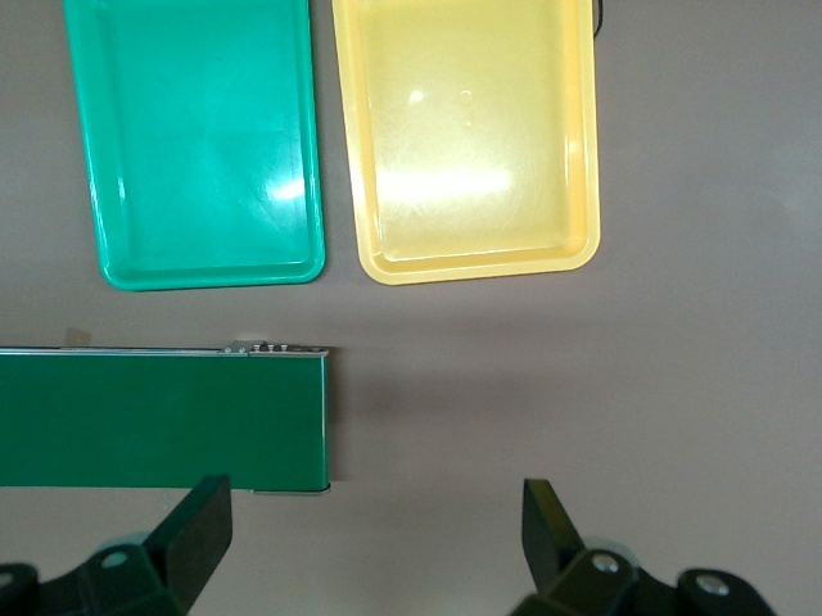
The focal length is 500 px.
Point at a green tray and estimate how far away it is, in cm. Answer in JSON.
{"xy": [195, 89], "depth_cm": 54.6}
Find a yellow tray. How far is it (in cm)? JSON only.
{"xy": [469, 103], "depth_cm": 54.6}
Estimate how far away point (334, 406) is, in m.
0.596
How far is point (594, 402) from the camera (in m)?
0.594
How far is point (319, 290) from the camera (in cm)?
57.6
